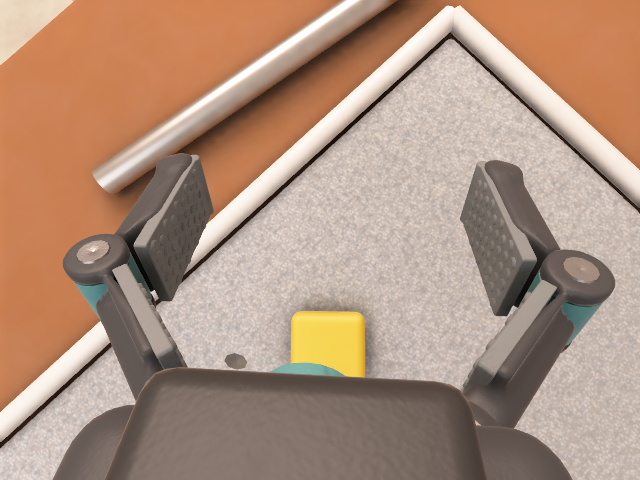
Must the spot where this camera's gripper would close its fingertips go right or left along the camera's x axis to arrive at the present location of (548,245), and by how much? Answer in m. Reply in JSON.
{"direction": "right", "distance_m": 0.052}

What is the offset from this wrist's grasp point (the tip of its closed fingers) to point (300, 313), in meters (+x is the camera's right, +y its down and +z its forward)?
(-0.018, 0.065, 0.117)

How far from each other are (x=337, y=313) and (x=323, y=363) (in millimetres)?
32

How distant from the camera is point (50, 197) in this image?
0.976ft

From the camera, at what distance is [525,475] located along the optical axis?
0.160 ft

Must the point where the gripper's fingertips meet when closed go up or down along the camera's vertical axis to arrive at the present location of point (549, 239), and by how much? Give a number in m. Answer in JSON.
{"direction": "down", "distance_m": 0.017}

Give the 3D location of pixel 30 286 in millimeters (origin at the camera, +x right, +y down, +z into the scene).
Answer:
(-216, 35, 291)

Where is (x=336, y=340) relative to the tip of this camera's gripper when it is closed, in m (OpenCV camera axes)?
(0.005, 0.081, 0.111)

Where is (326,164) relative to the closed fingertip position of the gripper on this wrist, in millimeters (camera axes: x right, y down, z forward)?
(-1, -37, 142)

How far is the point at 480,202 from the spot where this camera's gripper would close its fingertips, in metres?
0.047

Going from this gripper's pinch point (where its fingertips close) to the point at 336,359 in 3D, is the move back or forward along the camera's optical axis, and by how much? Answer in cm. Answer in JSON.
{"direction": "forward", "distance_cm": 11.0}

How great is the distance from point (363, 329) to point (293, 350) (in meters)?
0.047

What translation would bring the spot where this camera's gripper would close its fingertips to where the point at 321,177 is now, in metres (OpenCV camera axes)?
(-0.004, -0.027, 0.142)

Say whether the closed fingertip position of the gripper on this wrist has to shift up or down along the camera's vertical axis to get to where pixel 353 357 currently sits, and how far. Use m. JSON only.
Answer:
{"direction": "down", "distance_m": 0.091}

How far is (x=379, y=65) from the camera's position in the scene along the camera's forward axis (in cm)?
29.4

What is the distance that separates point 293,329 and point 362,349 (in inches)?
1.80

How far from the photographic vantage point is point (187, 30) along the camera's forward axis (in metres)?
0.306

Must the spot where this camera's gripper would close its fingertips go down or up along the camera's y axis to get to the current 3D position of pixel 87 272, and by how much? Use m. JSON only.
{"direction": "down", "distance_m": 0.025}

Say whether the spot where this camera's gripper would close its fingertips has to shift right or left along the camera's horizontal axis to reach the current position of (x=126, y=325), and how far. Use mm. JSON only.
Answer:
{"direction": "left", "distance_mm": 46}

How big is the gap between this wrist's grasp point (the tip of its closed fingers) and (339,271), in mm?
140
